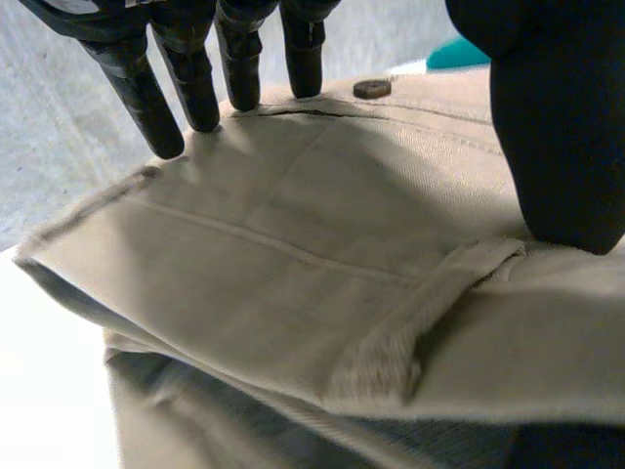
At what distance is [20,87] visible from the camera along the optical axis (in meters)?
0.488

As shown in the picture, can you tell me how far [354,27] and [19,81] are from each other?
581mm

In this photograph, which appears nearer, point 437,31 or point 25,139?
point 25,139

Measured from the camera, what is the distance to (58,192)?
535mm

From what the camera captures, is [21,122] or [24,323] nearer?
[24,323]

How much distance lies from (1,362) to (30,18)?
0.465 meters

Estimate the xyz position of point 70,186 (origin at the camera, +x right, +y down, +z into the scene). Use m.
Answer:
(-0.346, -0.074, 0.543)

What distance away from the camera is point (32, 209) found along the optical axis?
52.2 cm

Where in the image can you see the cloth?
(321, 255)

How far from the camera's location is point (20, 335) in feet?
0.842

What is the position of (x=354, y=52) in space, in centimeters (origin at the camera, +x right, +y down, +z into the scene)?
(8.4, -37.7, 77.5)

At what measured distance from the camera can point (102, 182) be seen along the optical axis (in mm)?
563

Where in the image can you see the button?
(371, 88)

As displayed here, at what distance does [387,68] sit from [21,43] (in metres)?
0.647

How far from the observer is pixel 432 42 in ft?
2.931

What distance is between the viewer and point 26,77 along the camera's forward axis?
1.608ft

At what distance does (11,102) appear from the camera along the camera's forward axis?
0.486m

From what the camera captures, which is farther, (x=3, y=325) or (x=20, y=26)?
(x=20, y=26)

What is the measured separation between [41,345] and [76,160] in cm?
38.9
